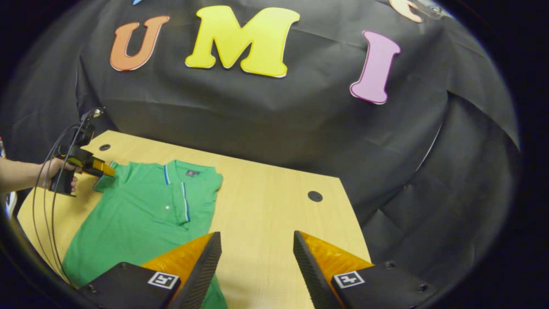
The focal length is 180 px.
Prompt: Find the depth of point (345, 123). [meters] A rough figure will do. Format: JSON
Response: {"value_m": 0.57}

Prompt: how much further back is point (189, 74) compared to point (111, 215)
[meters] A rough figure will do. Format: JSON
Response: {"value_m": 0.24}

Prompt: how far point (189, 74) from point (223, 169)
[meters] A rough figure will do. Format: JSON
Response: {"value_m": 0.39}

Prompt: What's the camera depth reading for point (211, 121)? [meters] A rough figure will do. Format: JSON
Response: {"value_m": 0.58}

